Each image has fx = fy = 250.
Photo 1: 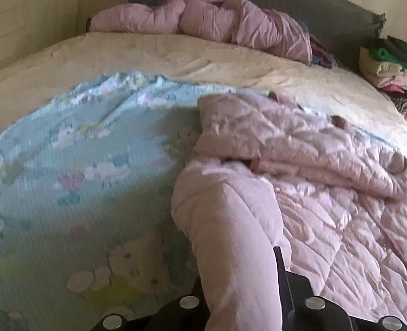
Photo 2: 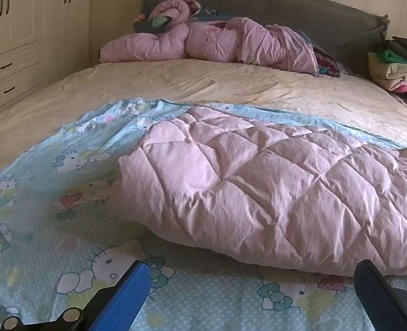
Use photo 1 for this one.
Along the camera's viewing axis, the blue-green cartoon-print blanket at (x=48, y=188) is 306mm out.
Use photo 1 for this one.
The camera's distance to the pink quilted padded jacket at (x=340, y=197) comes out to 340mm.
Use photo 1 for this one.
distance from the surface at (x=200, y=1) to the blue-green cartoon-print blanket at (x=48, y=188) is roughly 1443mm
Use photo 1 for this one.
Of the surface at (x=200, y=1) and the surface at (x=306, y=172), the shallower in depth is the surface at (x=306, y=172).
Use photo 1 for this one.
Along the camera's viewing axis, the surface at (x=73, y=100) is 528mm out.
